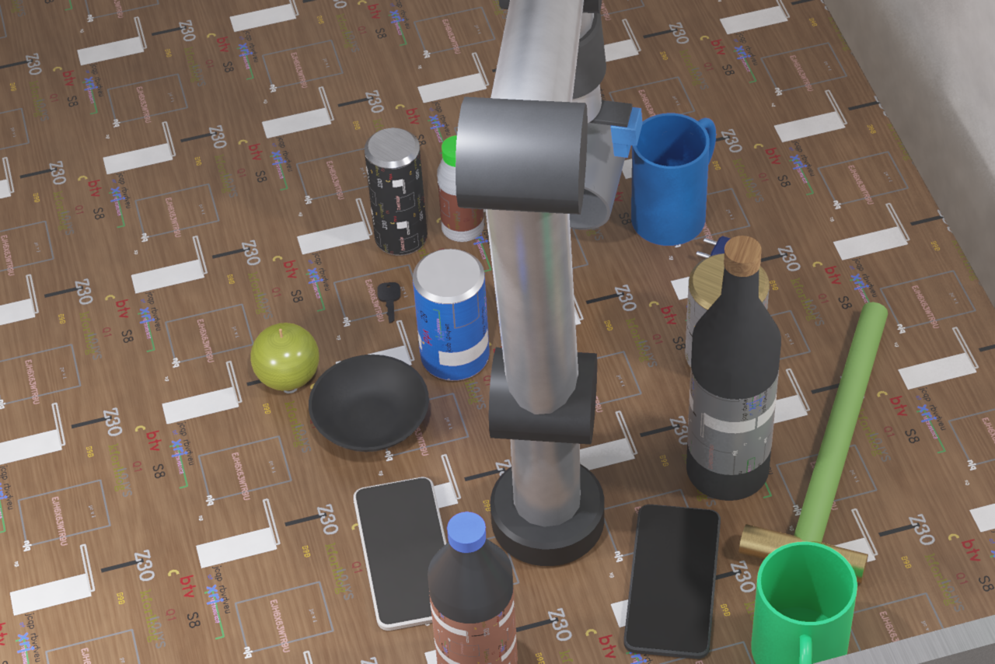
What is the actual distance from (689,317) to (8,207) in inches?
28.33

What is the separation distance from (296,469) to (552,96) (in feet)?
2.02

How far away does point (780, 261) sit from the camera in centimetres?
225.5

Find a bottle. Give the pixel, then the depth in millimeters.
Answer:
(472,597), 1831 millimeters

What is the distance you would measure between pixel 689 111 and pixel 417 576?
2.090 ft

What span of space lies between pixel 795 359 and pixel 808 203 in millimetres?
203

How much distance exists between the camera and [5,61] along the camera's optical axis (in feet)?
8.12

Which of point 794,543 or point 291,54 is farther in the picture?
point 291,54

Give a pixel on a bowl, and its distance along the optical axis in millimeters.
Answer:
[368, 403], 2156 millimeters

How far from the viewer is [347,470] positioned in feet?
6.93

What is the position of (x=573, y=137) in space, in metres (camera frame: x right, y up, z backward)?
(0.051, 0.132, -1.553)

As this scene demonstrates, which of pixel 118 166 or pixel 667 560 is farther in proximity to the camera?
pixel 118 166

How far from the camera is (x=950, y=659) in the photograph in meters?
1.51

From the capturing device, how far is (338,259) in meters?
2.28

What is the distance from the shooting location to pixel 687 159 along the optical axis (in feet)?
7.45

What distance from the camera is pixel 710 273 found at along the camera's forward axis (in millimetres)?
2103

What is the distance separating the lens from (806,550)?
6.325 feet

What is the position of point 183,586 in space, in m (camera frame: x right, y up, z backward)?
(-0.279, -0.227, -2.038)

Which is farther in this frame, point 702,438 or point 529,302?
point 702,438
